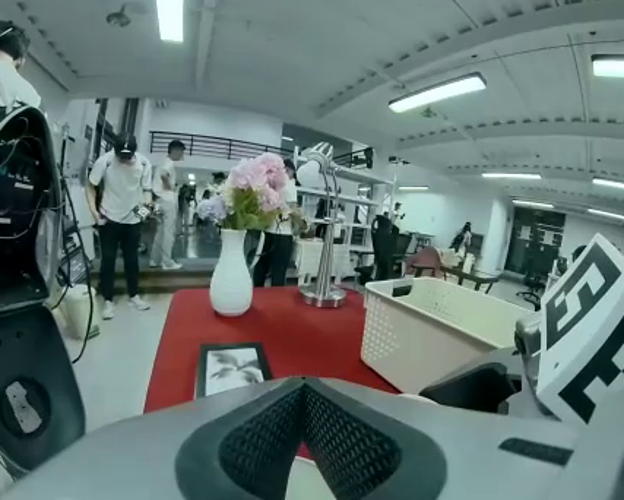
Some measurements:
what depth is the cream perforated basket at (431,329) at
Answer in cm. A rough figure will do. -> ~26 centimetres
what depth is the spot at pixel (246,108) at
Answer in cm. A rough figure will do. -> ~298 centimetres
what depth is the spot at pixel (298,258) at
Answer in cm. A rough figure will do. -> ~227 centimetres
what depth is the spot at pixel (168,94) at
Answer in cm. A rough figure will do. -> ~243 centimetres
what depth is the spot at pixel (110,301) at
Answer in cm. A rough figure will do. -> ~163 centimetres
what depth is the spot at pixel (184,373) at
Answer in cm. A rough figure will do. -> ~27 centimetres
